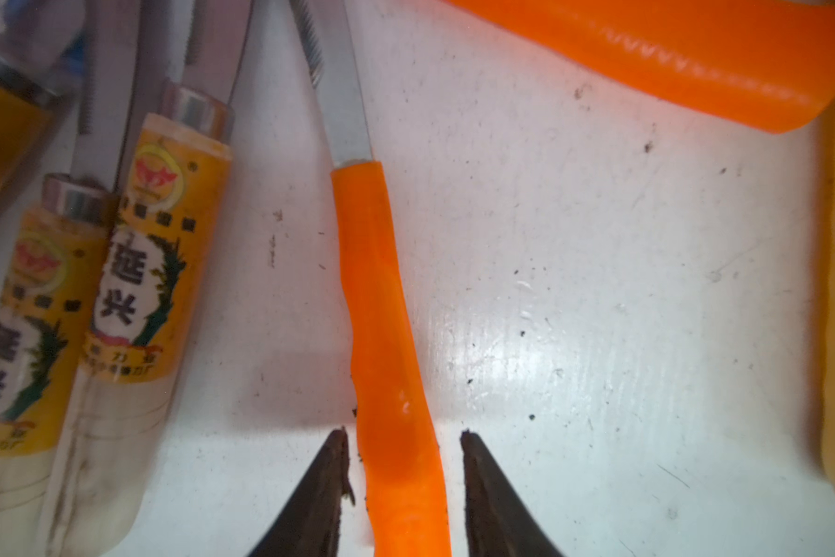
With the gripper as reference, the orange-handled sickle near (704, 59) sits to the right.
For the arm to point straight at the orange-handled sickle near (704, 59), its up/down shift in the gripper's own frame is 9.9 cm up.
The orange-handled sickle near (704, 59) lies ahead of the gripper tips, along the gripper axis, by 4.7 cm.
